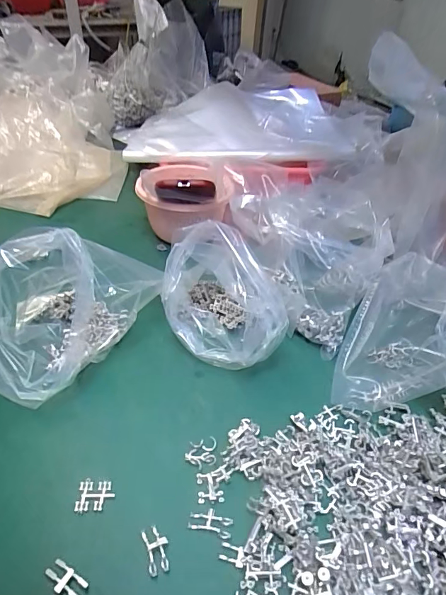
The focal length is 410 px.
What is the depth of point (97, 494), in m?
0.345
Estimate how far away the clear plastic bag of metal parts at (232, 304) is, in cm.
45.5
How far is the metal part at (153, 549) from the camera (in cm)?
31.7
